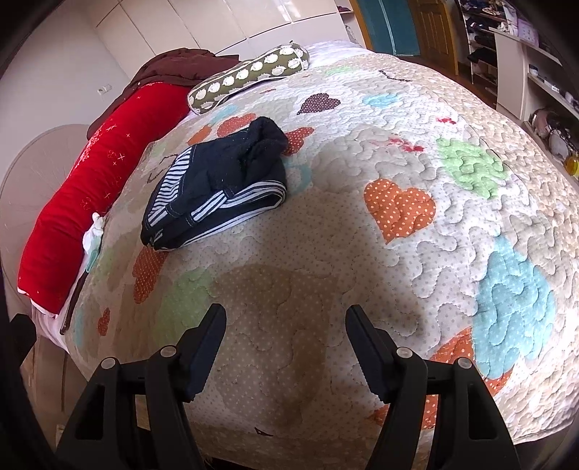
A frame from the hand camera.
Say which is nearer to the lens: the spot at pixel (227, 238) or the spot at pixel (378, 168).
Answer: spot at pixel (378, 168)
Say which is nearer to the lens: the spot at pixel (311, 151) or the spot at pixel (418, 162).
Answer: spot at pixel (418, 162)
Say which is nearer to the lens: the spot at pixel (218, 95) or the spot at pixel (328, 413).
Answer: spot at pixel (328, 413)
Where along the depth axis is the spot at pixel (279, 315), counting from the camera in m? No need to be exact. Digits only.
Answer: 0.15
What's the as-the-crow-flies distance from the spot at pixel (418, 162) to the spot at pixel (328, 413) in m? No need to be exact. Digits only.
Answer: 0.21
